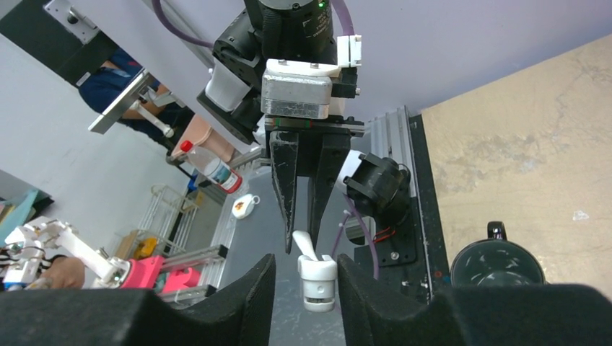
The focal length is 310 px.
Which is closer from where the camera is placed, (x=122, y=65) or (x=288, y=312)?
(x=288, y=312)

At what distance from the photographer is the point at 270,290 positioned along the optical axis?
0.394 ft

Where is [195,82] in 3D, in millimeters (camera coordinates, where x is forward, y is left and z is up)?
(913, 338, 277)

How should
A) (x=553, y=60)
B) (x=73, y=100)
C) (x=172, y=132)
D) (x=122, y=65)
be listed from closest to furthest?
(x=553, y=60) < (x=122, y=65) < (x=172, y=132) < (x=73, y=100)

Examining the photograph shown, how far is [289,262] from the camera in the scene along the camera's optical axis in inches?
26.51

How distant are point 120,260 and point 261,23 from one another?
91.3 centimetres

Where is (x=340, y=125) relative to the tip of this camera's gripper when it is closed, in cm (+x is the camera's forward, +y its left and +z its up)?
(10.2, -2.5, 7.7)

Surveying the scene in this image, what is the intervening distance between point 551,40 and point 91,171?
271.5 cm

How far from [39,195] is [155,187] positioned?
80.2 centimetres

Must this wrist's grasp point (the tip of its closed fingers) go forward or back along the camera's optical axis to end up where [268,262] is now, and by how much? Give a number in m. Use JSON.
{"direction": "back", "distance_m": 0.026}

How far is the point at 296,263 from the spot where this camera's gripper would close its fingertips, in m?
0.535

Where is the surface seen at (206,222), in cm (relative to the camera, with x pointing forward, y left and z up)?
(250.3, 84.4, -36.4)

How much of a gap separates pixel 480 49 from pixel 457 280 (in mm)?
493

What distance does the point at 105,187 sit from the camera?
235.6 cm

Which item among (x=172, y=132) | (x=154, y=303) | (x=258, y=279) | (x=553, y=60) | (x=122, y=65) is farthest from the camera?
(x=172, y=132)

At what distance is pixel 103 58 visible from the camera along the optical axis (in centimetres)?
95.1

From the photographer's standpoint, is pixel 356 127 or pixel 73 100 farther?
pixel 73 100

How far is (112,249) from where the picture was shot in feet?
7.465

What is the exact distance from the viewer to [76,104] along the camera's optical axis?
2.331 metres

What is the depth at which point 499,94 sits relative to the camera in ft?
2.015

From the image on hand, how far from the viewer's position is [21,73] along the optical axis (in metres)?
2.097

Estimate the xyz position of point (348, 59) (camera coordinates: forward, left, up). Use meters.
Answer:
(0.189, -0.023, 0.071)

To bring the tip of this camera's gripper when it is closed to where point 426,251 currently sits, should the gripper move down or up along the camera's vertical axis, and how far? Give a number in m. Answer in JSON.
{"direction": "down", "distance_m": 0.089}

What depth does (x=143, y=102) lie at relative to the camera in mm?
1254

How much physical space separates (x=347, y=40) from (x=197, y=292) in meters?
0.743

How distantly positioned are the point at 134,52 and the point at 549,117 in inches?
39.24
